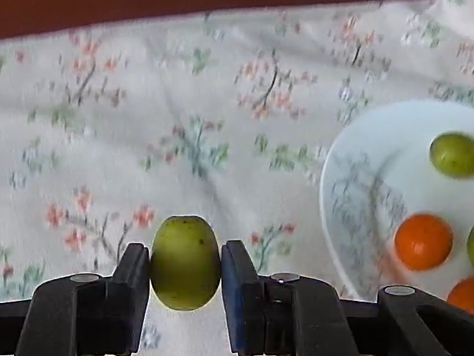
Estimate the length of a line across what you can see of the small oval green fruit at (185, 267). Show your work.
Real size ≈ 2.9 cm
Edge pixels: (185, 216), (185, 311)
Size in the image = 311 − 216 = 95 px
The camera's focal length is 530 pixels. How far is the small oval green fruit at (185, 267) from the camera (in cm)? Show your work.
Distance from the camera = focal length × real size ÷ size in the image = 530 × 2.9 ÷ 95 = 16.2 cm
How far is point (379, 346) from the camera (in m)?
0.091
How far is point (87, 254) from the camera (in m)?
0.247
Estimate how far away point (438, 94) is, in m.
0.350
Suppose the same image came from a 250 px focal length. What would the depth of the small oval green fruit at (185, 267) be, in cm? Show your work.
Distance from the camera = focal length × real size ÷ size in the image = 250 × 2.9 ÷ 95 = 7.6 cm
